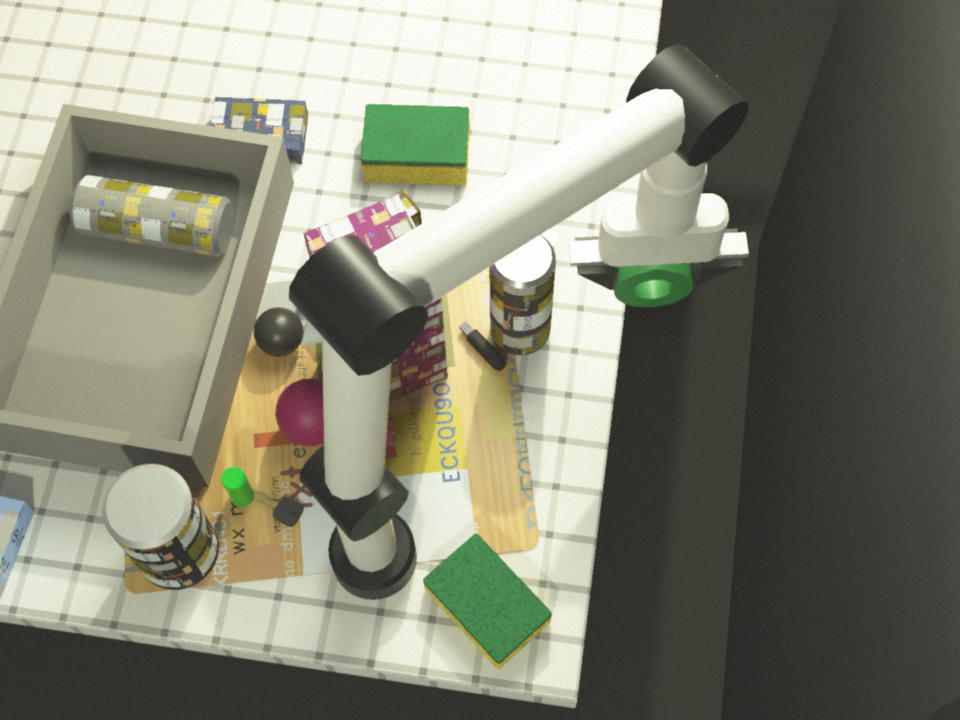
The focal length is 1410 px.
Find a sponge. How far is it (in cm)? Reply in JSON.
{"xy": [487, 600], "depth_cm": 110.4}
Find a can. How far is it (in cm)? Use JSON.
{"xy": [523, 297], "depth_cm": 111.5}
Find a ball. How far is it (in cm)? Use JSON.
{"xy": [302, 412], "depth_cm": 114.1}
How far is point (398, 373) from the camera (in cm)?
116.0
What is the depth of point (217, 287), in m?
1.247
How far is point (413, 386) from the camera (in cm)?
119.6
